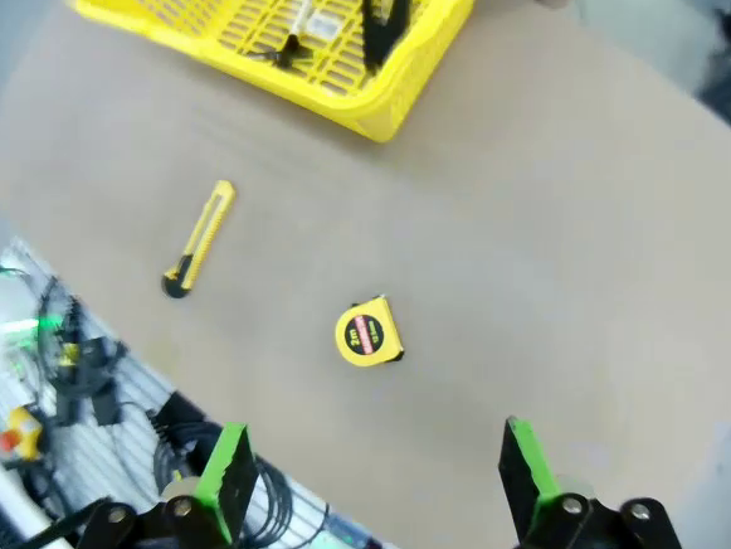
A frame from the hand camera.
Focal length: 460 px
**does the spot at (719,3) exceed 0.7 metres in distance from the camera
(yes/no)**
Yes.

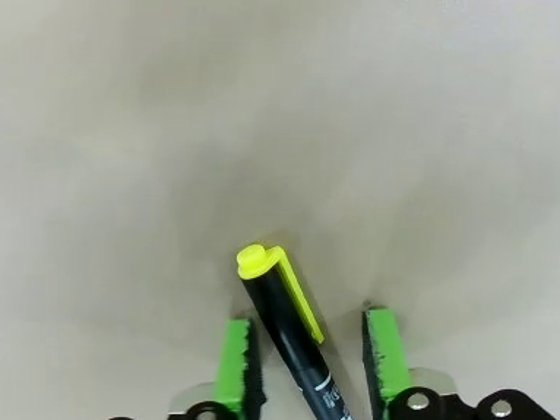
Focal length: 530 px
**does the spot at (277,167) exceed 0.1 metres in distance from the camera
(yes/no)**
Yes.

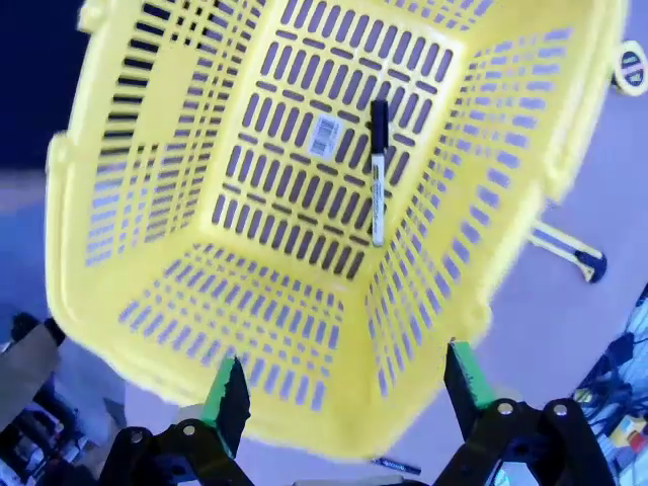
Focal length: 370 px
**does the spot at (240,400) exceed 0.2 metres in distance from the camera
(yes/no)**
No.

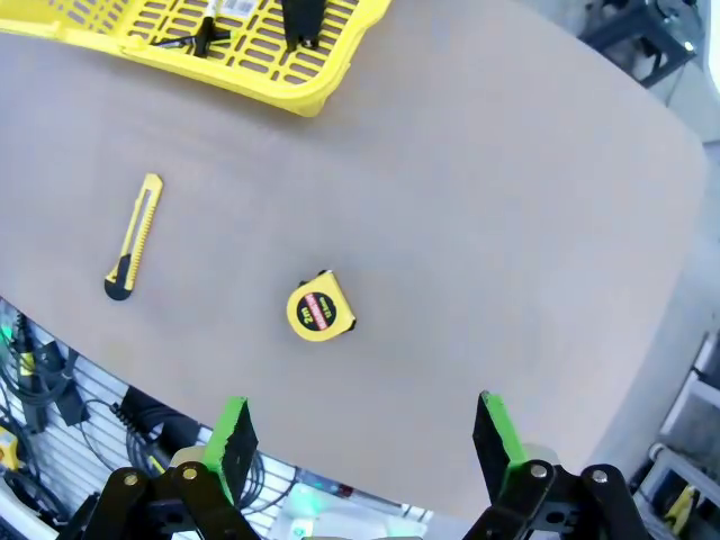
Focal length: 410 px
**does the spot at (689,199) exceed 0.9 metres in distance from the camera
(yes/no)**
No.

